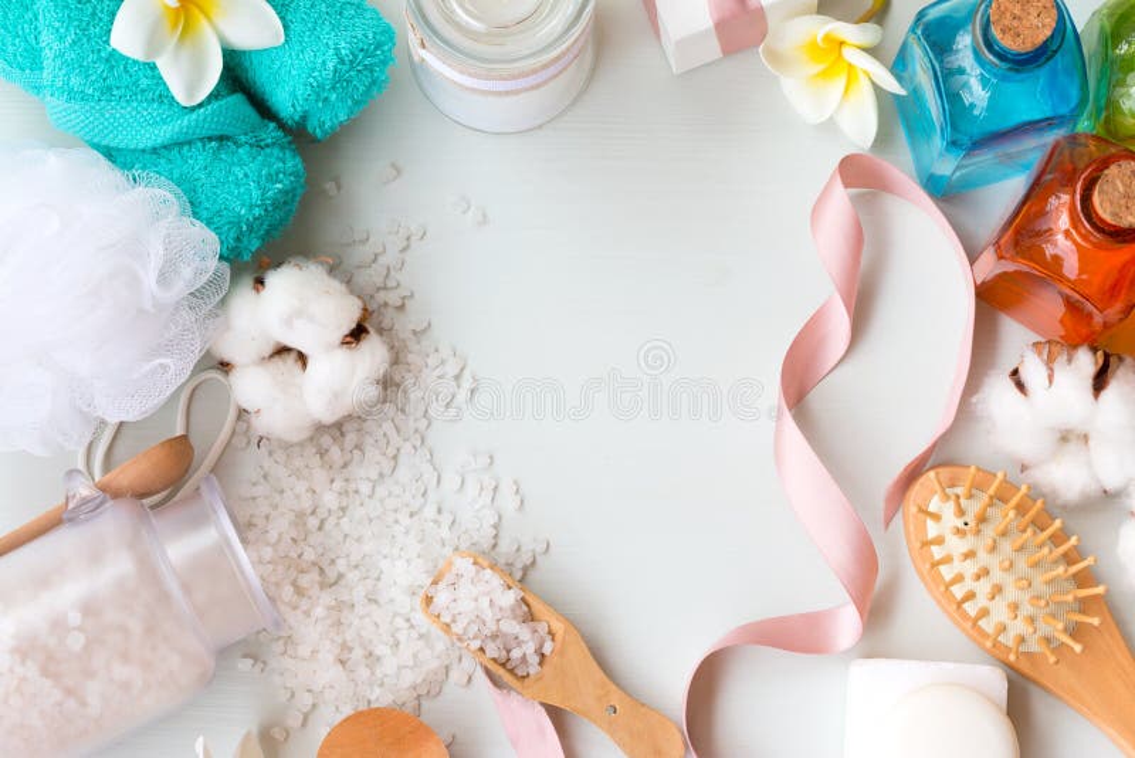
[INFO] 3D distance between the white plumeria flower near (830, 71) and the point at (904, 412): 14.9 cm.
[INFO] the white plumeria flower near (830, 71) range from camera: 73.2 cm.
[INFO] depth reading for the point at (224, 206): 69.8 cm.
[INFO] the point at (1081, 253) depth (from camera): 67.8 cm.
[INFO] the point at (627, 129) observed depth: 75.6 cm.
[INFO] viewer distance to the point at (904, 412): 74.0 cm.
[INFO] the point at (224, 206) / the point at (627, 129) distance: 18.0 cm.
